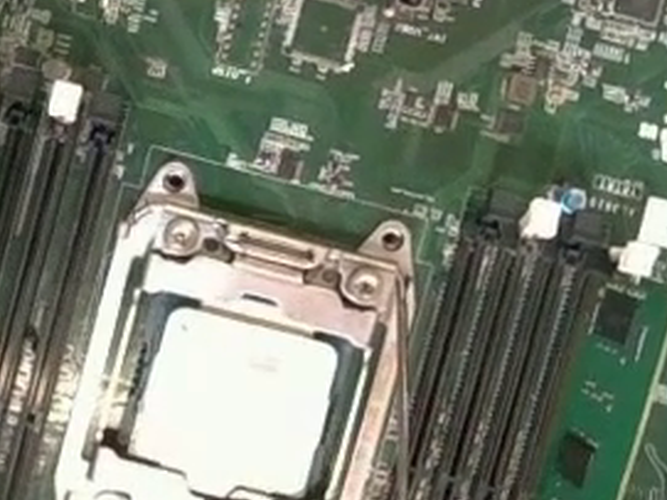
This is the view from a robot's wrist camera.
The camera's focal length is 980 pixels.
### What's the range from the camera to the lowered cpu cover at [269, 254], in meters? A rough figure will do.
0.24 m

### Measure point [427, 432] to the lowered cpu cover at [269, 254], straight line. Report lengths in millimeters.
59 mm

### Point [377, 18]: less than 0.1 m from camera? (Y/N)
N

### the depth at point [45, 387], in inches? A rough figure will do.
9 in

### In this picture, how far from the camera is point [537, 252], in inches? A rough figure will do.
10 in

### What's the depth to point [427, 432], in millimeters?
251 mm

